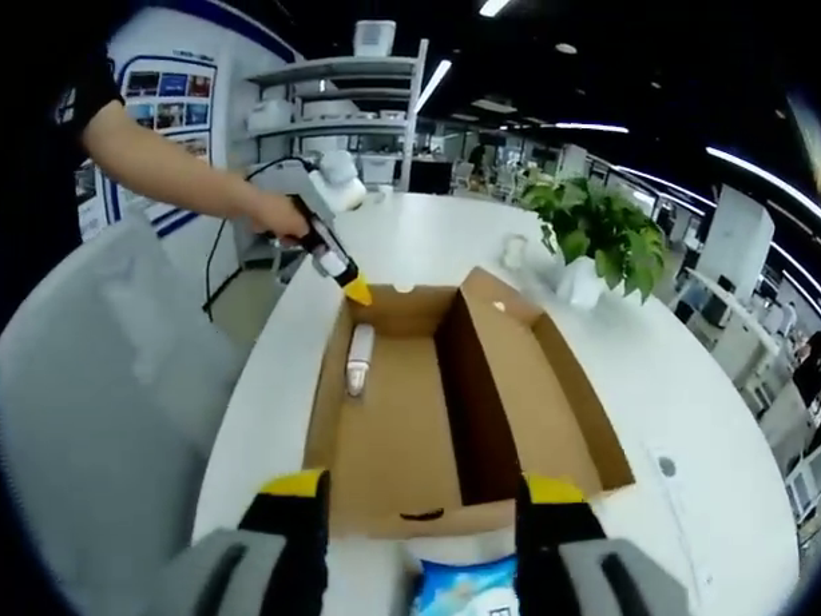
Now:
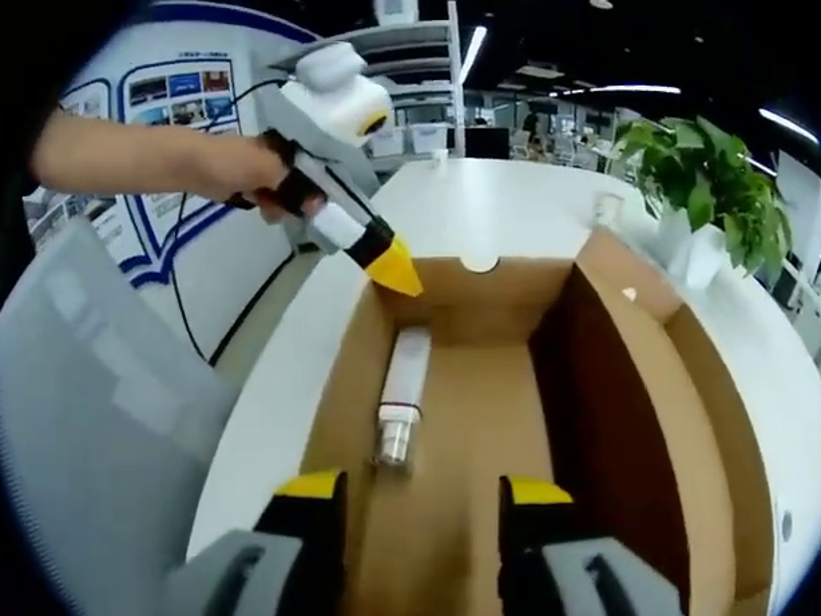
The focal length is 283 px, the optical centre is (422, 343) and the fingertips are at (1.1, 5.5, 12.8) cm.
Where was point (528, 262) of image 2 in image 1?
[432, 288]
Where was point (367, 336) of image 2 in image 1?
[342, 327]
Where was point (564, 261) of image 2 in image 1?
[453, 287]
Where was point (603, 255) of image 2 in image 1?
[478, 284]
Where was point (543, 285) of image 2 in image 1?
[440, 302]
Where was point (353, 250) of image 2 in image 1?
[338, 277]
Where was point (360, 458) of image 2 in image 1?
[338, 392]
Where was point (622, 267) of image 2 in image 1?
[494, 290]
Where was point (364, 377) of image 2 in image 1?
[340, 349]
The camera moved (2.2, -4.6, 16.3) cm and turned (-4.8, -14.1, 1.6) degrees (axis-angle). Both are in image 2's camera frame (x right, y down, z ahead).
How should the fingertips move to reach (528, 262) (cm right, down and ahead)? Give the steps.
Match in image 1: (432, 288)
Lens distortion: too large to triangulate
Estimated depth ≈ 19.5 cm
Right of the camera ≈ 8.0 cm
Down from the camera ≈ -6.1 cm
Offset = (right, down, depth) − fingertips = (8.0, -6.1, 19.5) − (1.1, 5.5, 12.8) = (6.9, -11.6, 6.7) cm
If I closed now, would that point be between the fingertips? no
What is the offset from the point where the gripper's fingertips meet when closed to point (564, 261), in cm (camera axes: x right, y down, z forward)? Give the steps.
Match in image 1: (453, 287)
Lens distortion: too large to triangulate
Estimated depth ≈ 19.0 cm
Right of the camera ≈ 10.9 cm
Down from the camera ≈ -6.3 cm
Offset = (right, down, depth) − fingertips = (10.9, -6.3, 19.0) − (1.1, 5.5, 12.8) = (9.8, -11.8, 6.2) cm
If I closed now, would that point be between the fingertips? no
